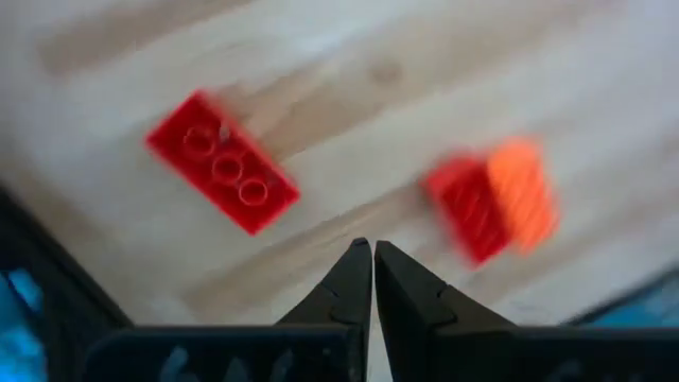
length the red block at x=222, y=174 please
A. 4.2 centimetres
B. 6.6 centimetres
B.
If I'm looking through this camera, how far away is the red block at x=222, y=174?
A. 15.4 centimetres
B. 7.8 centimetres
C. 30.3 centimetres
A.
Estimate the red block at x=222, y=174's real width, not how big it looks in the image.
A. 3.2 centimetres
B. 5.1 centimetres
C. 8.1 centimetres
A.
